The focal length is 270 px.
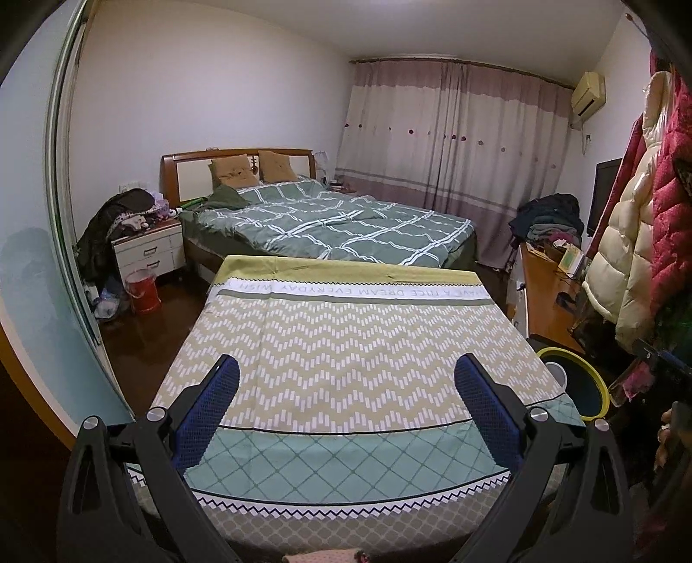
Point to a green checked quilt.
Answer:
(337, 225)

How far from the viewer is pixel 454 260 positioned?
1480 mm

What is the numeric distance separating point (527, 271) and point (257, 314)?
5.154ft

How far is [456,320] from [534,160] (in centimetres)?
309.6

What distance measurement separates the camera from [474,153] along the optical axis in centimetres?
262.7

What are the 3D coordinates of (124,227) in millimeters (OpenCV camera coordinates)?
(-1548, -411, 1371)

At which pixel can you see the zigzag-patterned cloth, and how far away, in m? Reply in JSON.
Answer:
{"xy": [346, 347], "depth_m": 0.396}

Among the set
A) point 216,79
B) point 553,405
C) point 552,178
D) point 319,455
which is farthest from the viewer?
point 552,178

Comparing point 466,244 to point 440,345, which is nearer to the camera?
point 440,345

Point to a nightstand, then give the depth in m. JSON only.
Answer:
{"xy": [147, 251], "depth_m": 1.579}

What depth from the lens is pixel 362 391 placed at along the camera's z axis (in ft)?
1.051

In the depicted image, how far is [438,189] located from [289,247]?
2.529 m

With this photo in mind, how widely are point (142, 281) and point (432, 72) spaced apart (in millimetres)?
3852

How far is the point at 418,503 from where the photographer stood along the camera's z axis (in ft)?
0.613

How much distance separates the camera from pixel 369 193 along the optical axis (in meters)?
3.558

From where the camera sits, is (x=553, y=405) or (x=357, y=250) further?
(x=357, y=250)

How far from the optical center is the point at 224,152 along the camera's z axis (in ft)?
7.178

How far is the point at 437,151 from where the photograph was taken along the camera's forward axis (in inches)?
113.49

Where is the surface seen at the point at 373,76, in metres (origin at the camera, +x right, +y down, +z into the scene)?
(0.425, -2.968, 2.905)

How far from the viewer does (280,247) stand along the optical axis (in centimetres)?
127.0
